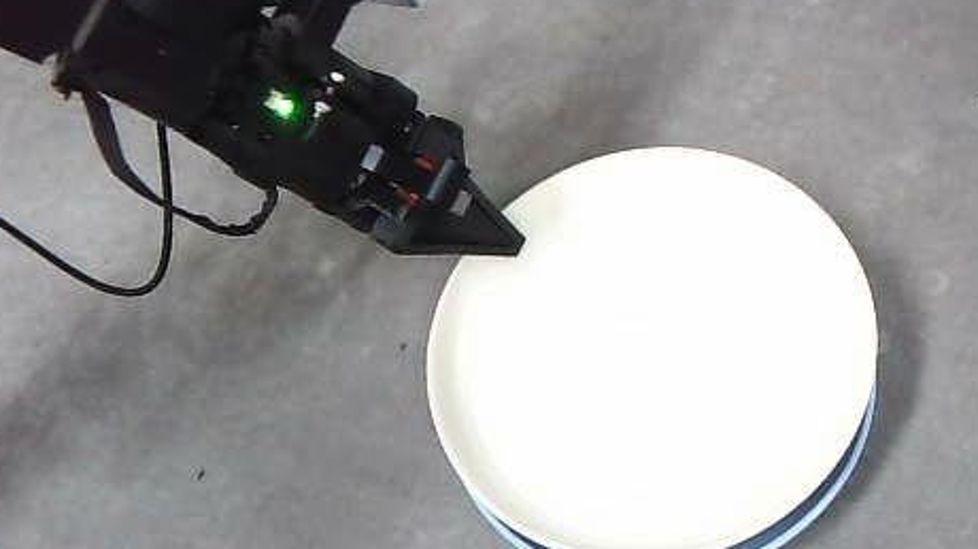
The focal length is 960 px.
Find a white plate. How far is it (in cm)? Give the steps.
Pixel: (653, 379)
Edges: (428, 357), (874, 357)
Apparent size = 874 − 428 = 446 px
True size ≈ 20.5 cm
Depth = focal length × true size / apparent size = 960 × 20.5 / 446 = 44.1 cm
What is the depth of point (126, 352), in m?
0.548
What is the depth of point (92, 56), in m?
0.338
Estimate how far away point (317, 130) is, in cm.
39.0
